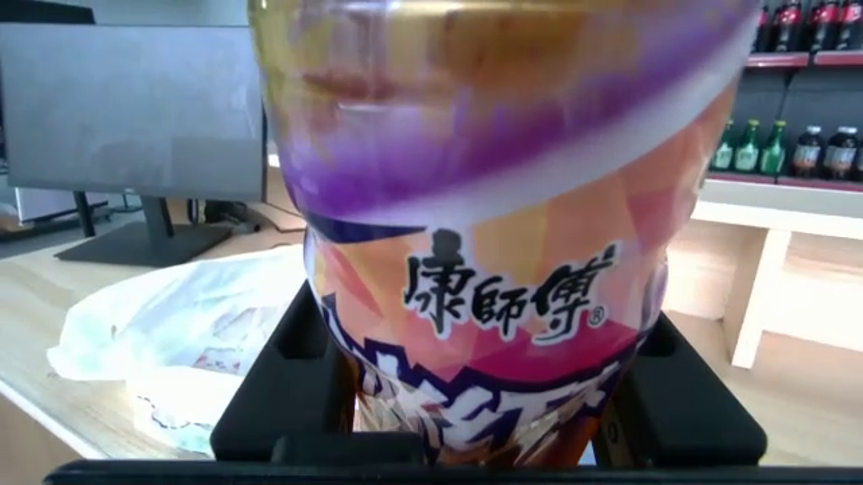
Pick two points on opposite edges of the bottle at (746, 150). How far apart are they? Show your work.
True size: about 20.1 cm
Opposite edges: (744, 172), (751, 120)
Apparent size = sqrt((751 - 744)^2 + (172 - 120)^2) = 52 px
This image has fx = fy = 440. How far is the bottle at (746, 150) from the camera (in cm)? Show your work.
Distance = focal length * true size / apparent size = 440 * 20.1 / 52 = 170.1 cm
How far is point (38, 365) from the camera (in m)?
0.491
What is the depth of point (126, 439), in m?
0.392
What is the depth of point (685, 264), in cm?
56.2
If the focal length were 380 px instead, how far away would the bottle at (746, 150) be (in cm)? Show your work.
Distance = focal length * true size / apparent size = 380 * 20.1 / 52 = 146.9 cm
